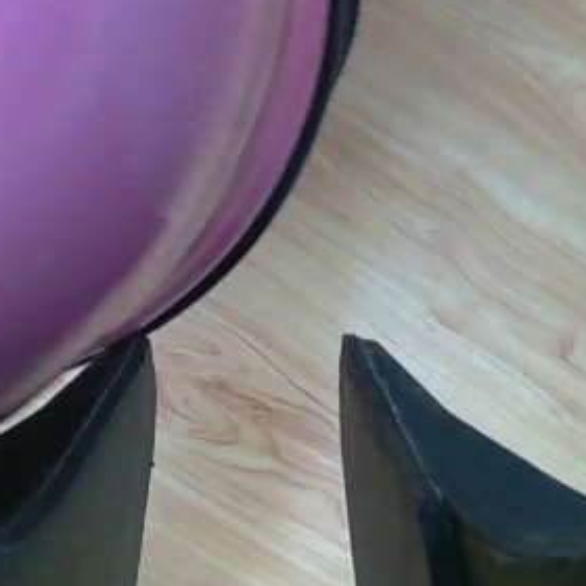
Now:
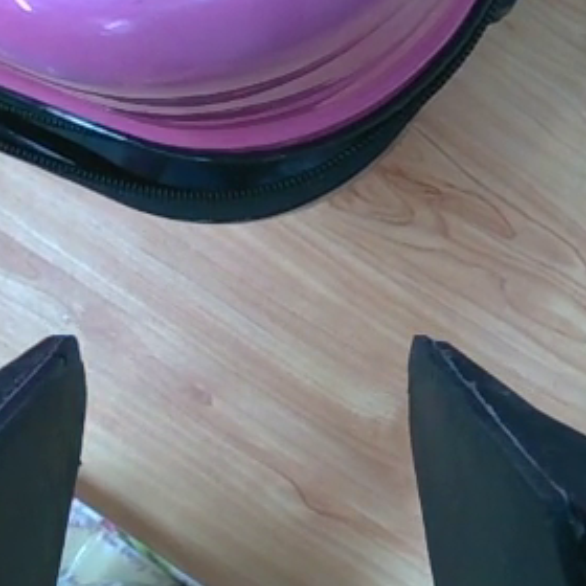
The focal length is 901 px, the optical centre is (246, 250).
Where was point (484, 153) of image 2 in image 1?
[318, 364]
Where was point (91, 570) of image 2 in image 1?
out of view
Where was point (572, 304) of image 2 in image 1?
hidden
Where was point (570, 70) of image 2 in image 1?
[413, 270]
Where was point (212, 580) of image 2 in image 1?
out of view
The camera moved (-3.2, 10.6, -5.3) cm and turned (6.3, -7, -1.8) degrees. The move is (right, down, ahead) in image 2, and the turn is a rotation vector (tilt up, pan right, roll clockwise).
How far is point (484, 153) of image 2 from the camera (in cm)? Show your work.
In image 1: (318, 364)
Lens distortion: small
Without the rotation = (318, 364) rotated by (-6.3, 7, 1.8) degrees = (428, 474)
Parallax in y = 474 − 153 = 321 px
Pixels from centre = 474 − 250 = 224 px
Depth = (focal length × move down − pixels from centre × move ahead) ÷ parallax = (901 × 10.6 − 224 × (-5.3)) ÷ 321 = (9550.6 − (-1187.2)) ÷ 321 = 10737.8 ÷ 321 = 33.5 cm
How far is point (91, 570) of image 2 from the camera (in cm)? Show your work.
In image 1: out of view, so can't triangulate
Depth by eye ≈ 35.9 cm
